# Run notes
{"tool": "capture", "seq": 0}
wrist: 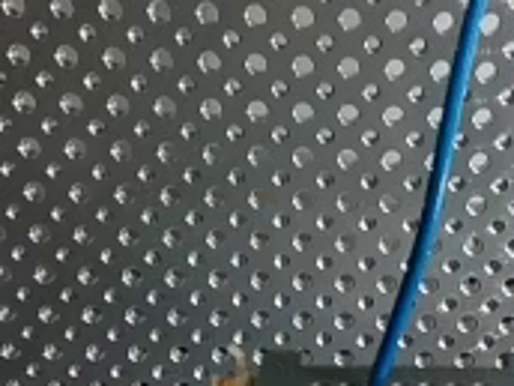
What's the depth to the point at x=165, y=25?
approx. 40 cm

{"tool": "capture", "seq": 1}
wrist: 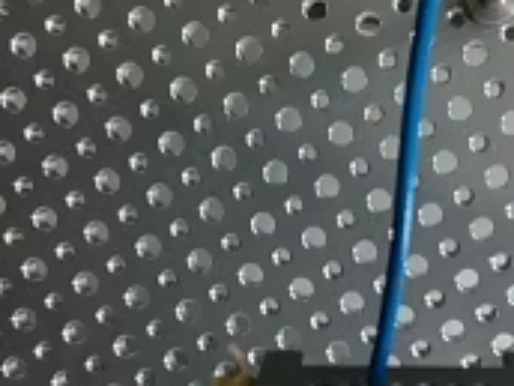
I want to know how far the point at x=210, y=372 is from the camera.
approx. 35 cm

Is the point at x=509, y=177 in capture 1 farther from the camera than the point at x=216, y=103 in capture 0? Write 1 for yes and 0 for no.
0

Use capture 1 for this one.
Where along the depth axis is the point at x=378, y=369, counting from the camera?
approx. 12 cm

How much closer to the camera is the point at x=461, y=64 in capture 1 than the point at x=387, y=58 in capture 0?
7 cm

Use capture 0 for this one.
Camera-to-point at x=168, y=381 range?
approx. 45 cm

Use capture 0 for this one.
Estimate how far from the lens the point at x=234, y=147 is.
approx. 41 cm

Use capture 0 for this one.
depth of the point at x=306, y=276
approx. 43 cm

